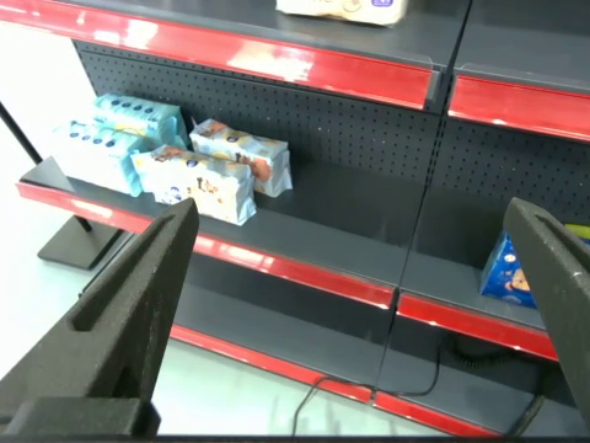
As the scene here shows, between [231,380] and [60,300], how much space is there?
64.2 centimetres

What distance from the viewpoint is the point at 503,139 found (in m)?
0.712

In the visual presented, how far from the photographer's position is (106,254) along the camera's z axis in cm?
141.2

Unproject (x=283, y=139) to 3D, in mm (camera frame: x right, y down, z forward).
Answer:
(-24, -184, 917)

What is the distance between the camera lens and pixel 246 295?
3.620 feet

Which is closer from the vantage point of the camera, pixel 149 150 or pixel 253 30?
pixel 253 30

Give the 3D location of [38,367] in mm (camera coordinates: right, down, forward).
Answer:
(-45, 26, 74)

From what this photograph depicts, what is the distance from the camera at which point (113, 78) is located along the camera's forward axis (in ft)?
3.224

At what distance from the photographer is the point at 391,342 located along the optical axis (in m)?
0.988

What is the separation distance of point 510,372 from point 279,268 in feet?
2.090

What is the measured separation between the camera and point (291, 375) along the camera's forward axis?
3.308 ft

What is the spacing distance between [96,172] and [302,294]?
1.886ft

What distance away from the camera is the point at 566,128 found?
0.368 meters

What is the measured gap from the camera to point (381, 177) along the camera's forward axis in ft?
2.842

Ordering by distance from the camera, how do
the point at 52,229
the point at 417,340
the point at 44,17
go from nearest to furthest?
the point at 44,17
the point at 417,340
the point at 52,229

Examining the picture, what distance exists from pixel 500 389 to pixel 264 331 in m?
0.582

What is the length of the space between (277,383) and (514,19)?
3.076 feet

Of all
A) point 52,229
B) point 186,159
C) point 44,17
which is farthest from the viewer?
point 52,229

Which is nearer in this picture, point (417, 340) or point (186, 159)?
point (186, 159)

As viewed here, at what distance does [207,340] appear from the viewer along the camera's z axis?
1.032m

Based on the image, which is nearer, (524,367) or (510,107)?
(510,107)

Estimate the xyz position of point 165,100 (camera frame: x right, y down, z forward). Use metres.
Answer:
(-0.301, -0.283, 0.970)

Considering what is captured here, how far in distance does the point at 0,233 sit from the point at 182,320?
94.1 centimetres
